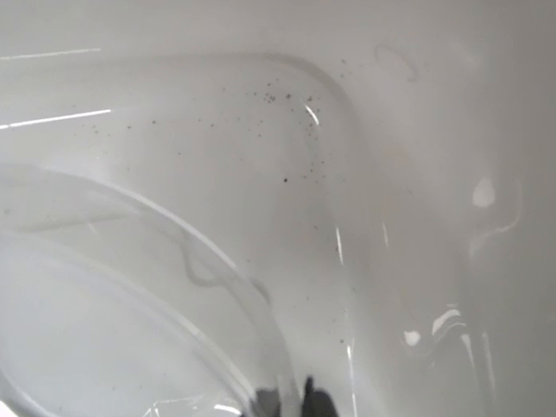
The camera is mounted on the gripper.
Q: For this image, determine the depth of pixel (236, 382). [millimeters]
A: 152
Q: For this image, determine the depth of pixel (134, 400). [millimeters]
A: 150
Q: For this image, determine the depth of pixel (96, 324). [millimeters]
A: 145
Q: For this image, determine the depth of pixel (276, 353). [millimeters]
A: 152
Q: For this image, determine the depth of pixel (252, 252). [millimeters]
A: 147
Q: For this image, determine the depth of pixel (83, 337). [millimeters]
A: 145
